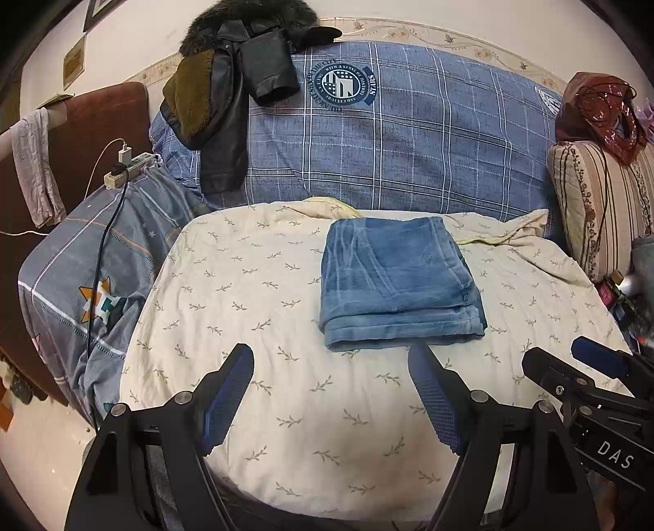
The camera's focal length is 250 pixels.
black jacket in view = yes
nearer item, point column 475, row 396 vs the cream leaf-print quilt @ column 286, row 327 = point column 475, row 396
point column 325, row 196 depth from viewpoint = 63.0 cm
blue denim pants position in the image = column 397, row 282
